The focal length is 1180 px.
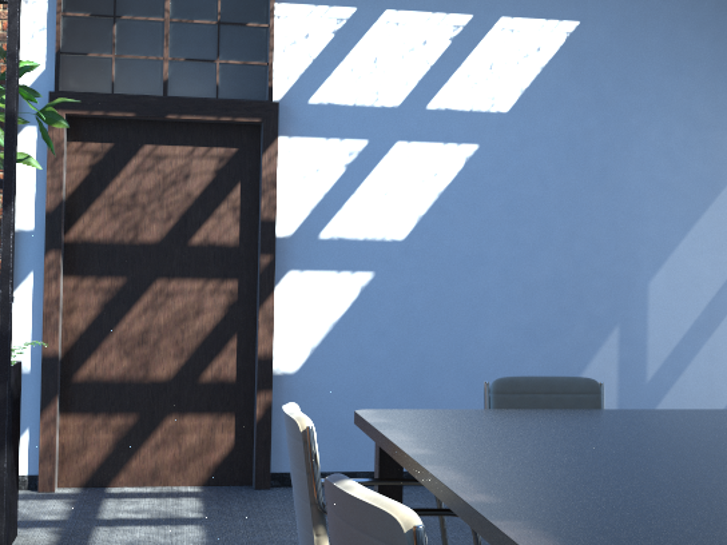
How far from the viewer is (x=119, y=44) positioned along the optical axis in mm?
7341

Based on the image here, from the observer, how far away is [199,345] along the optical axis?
24.7 ft

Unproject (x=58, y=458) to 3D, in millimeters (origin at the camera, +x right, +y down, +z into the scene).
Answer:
(-1883, 1150, 7397)

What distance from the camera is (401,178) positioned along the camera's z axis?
302 inches

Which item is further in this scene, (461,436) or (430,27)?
(430,27)

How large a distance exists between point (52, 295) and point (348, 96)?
222cm

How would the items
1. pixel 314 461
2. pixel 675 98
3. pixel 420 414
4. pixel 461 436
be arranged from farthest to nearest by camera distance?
pixel 675 98, pixel 420 414, pixel 461 436, pixel 314 461

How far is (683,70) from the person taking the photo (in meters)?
7.95

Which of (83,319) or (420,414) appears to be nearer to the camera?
(420,414)

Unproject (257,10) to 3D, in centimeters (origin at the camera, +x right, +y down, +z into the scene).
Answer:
(-67, -166, 747)

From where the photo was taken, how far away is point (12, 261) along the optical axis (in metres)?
4.76

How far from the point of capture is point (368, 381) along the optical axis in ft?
25.0

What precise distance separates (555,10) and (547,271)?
1744 mm

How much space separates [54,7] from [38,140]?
83cm

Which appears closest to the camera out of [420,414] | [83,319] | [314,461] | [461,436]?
[314,461]

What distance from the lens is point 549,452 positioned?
12.4 feet

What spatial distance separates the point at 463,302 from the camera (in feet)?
25.4

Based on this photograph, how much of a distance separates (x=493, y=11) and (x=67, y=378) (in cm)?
361

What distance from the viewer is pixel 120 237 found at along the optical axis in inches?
293

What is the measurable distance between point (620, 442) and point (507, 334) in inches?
148

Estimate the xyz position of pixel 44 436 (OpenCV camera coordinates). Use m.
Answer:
(-1.92, 0.99, 7.24)

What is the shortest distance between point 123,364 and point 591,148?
11.0 ft

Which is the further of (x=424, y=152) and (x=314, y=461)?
(x=424, y=152)
